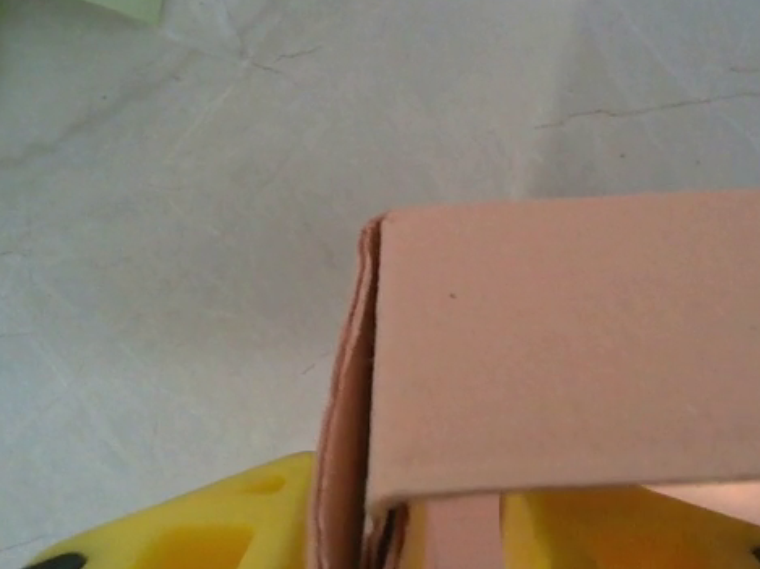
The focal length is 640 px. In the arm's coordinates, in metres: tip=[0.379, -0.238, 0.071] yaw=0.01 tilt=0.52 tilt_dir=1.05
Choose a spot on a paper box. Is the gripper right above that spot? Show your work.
Paper box: pixel (736, 334)
Where the gripper would land: (352, 404)
Offset right in the picture ~ 0.021 m
Offset up in the picture ~ 0.026 m
Picture right, in the arm's axes = (cos(yaw), sin(yaw)) = (cos(0.01), sin(0.01)) = (1.000, 0.010)
Picture up, in the arm's axes = (-sin(yaw), cos(yaw)) = (-0.010, 1.000)
Move = offset right * picture right + offset up * picture up = 0.021 * (1.000, 0.010) + 0.026 * (-0.010, 1.000) = (0.021, 0.026) m
Target = tip + move = (0.379, -0.238) + (0.021, 0.026) = (0.400, -0.212) m
Length of the move = sqrt(0.021**2 + 0.026**2) = 0.033 m
Lined up (within 0.02 m)? 0.033 >= 0.02, so no
